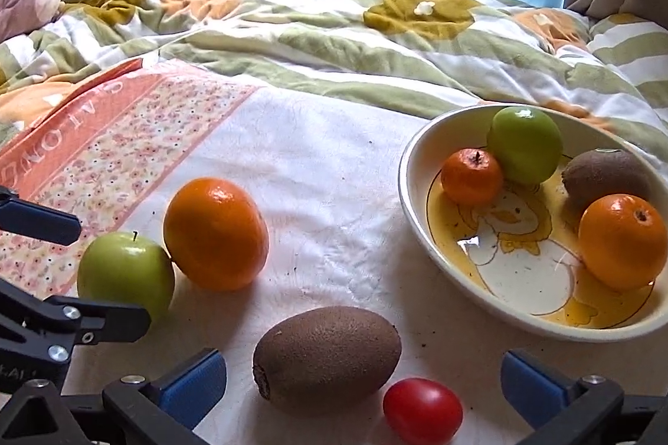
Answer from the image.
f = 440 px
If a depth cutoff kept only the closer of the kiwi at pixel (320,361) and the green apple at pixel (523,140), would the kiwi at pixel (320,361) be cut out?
no
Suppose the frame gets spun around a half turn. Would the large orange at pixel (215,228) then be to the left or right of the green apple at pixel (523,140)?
right
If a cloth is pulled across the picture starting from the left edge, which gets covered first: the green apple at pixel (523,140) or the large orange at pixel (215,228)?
the large orange
